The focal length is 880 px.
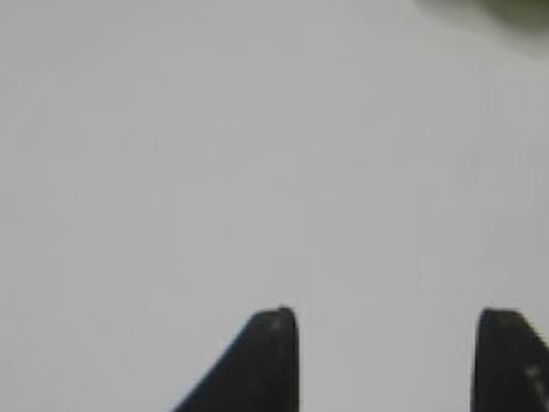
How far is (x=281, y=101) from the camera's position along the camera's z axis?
0.48m

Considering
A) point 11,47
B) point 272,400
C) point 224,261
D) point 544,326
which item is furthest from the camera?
point 11,47

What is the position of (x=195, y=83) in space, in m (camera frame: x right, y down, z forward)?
(-0.044, -0.068, 0.491)

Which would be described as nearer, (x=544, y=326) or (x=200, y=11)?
(x=544, y=326)

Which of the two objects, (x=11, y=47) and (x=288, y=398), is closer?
(x=288, y=398)

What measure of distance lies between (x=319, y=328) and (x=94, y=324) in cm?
9.9

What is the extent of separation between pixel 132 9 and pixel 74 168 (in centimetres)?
12.1

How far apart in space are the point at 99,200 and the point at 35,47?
12.3 cm

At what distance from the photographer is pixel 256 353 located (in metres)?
0.10

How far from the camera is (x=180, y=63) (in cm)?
50.0

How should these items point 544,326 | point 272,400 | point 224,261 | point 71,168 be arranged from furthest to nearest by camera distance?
1. point 71,168
2. point 224,261
3. point 544,326
4. point 272,400

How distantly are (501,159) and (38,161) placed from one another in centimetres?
23.5

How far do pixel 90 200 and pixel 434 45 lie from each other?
0.20m

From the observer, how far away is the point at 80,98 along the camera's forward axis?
49.1 cm

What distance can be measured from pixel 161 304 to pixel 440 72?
0.20 meters

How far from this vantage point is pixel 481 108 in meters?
0.46

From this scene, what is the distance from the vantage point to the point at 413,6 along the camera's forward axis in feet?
1.69

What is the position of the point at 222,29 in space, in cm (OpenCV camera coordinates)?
(-3.0, -10.3, 51.5)

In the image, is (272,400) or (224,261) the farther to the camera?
(224,261)

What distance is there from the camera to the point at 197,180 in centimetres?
45.0

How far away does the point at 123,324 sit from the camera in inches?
15.93

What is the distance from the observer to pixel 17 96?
495 mm

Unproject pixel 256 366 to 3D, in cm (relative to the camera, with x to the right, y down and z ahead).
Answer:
(-0.2, 1.8, 10.1)
